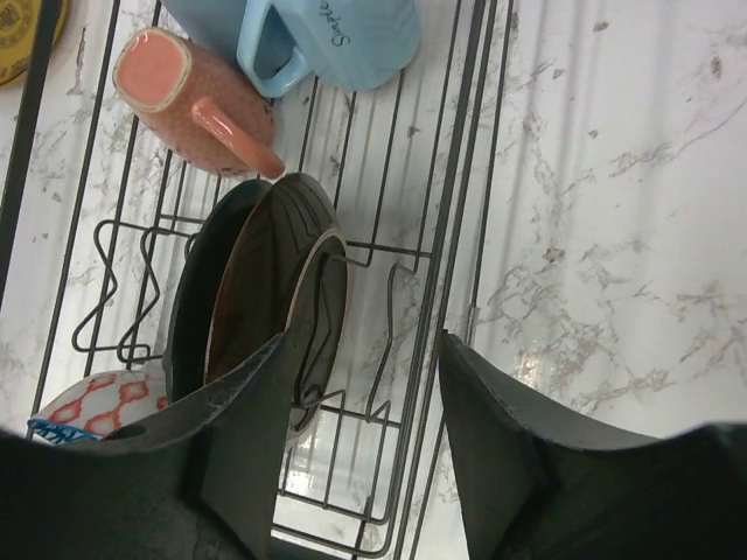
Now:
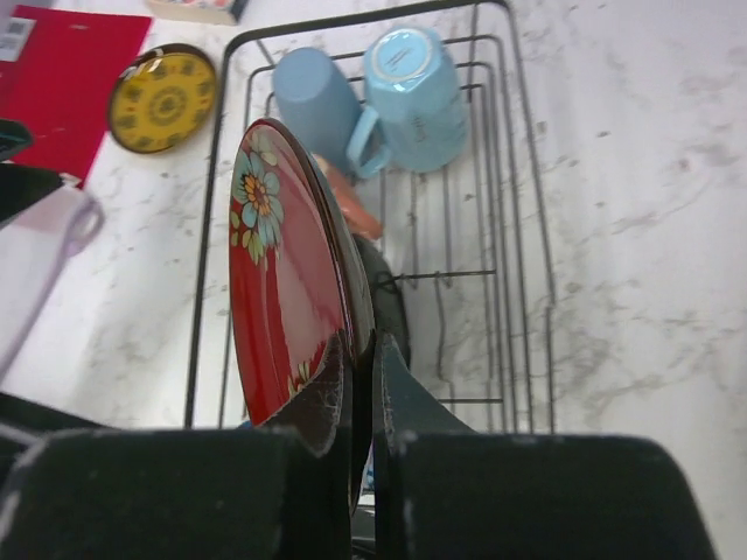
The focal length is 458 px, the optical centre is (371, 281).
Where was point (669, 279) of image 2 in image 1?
[686, 238]
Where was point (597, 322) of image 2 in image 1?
[585, 301]
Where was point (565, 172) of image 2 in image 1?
[546, 87]
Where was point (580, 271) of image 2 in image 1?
[564, 231]
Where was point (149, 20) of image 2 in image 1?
out of view
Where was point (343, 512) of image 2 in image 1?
on the gripper
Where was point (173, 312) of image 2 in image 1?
[48, 303]
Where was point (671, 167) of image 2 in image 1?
[697, 72]
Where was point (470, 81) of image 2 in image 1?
out of view
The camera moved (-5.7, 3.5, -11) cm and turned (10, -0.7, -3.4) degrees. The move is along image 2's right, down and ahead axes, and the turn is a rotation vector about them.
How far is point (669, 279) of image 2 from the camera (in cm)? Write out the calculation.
In image 1: (686, 238)
Lens distortion: small
With the camera's turn undone = (686, 238) rotated by (-10, 0.7, 3.4) degrees = (695, 337)
Shift in y = 337 - 279 = 58 px
Pixels from centre = 337 - 281 = 56 px
Depth = (focal length · move down - pixels from centre · move ahead) / shift = (458 · 3.5 - 56 · (-11)) / 58 = (1603 - (-616)) / 58 = 2219 / 58 = 38.3 cm
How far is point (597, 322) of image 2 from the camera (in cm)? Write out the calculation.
In image 1: (585, 301)
Lens distortion: small
With the camera's turn undone = (585, 301) rotated by (-10, 0.7, 3.4) degrees = (593, 396)
Shift in y = 396 - 322 = 74 px
Pixels from centre = 396 - 281 = 115 px
Depth = (focal length · move down - pixels from centre · move ahead) / shift = (458 · 3.5 - 115 · (-11)) / 74 = (1603 - (-1265)) / 74 = 2868 / 74 = 38.8 cm
